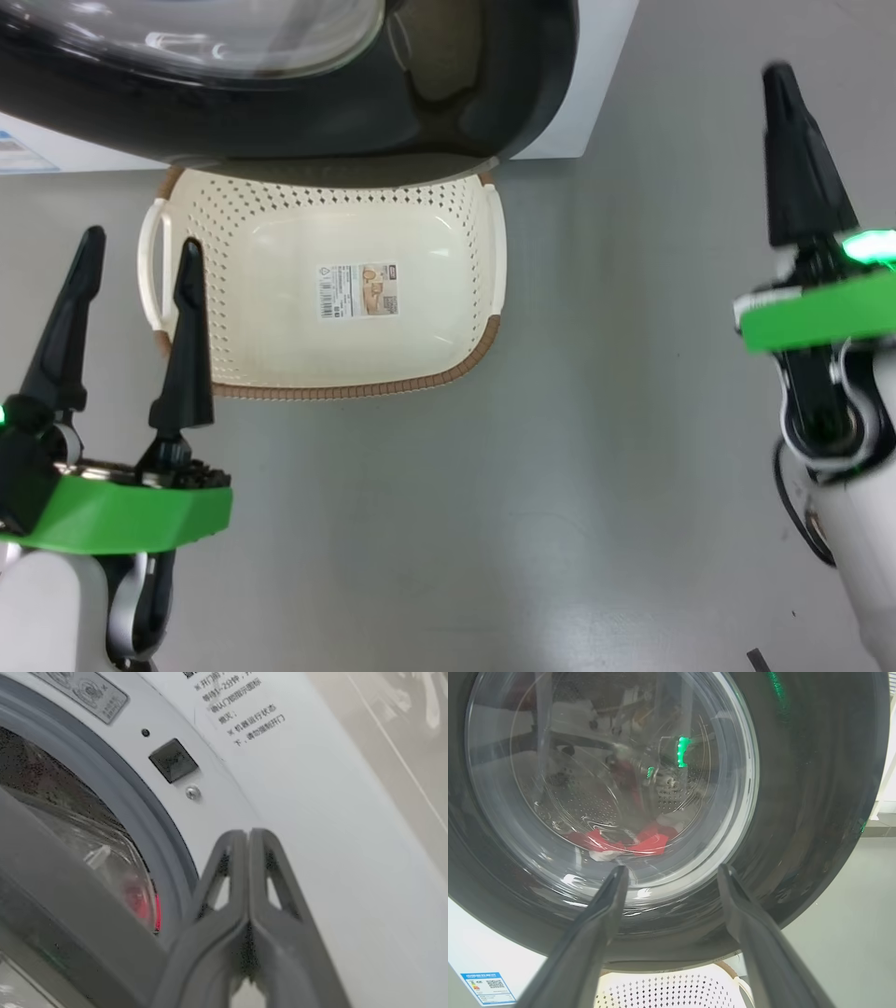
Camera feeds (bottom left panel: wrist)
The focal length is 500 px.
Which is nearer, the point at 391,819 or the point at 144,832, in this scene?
the point at 391,819

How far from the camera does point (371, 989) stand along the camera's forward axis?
1.063 ft

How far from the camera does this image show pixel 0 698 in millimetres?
288

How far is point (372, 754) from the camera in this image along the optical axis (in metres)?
0.24

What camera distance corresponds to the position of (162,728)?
0.27 meters

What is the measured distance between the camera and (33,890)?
0.15 m

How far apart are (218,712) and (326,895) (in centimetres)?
12.2

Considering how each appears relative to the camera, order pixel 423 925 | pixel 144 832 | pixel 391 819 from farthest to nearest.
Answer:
1. pixel 144 832
2. pixel 423 925
3. pixel 391 819

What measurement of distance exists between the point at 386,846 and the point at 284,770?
0.07 meters

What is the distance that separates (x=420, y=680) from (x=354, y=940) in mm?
277

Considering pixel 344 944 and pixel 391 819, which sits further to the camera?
pixel 344 944

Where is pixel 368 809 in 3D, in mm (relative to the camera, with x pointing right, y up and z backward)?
(71, 15, -243)

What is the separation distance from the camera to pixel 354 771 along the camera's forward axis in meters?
0.23

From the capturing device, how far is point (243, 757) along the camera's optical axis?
0.24 meters

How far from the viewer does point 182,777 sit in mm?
288

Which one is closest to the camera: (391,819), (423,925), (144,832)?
(391,819)

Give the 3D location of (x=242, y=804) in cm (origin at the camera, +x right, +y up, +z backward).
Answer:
(1.0, 2.1, -28.3)

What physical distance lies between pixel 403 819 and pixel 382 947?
9.3 centimetres

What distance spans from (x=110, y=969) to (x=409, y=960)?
0.668ft

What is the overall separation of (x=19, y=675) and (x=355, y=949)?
25.5cm

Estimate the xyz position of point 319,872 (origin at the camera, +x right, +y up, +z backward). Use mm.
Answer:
(53, -17, -277)

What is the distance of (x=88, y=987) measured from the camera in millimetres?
161
